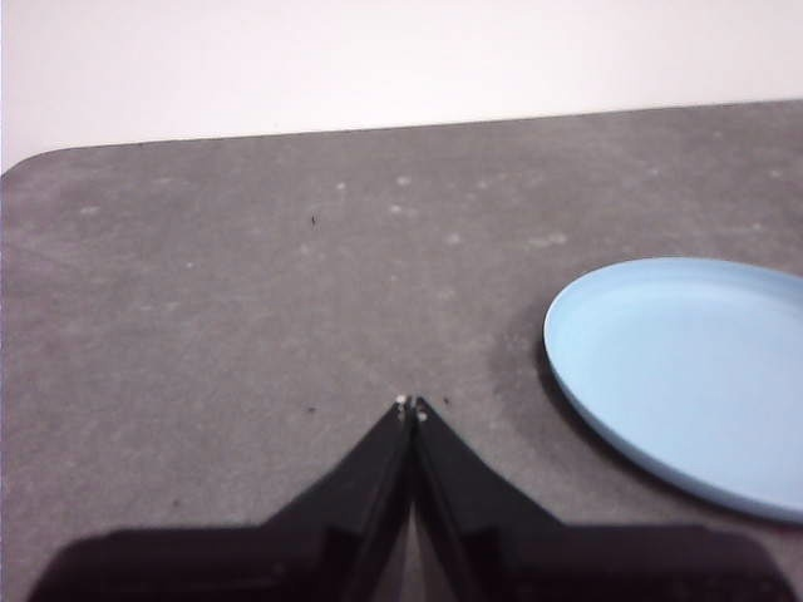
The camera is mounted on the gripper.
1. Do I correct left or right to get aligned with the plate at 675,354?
right
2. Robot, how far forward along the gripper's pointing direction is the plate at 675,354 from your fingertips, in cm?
18.4
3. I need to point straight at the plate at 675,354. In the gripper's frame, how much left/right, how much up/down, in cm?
15.3 right, 7.2 down
